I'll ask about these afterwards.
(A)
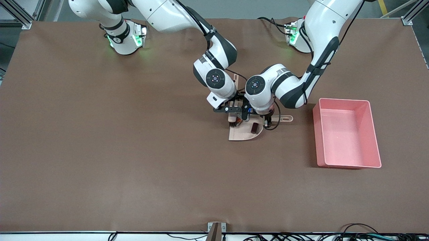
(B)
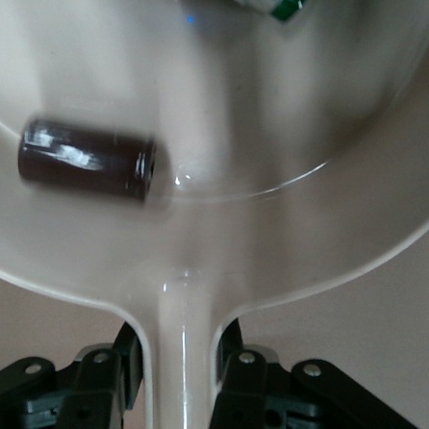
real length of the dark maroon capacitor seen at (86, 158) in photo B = 6 cm.
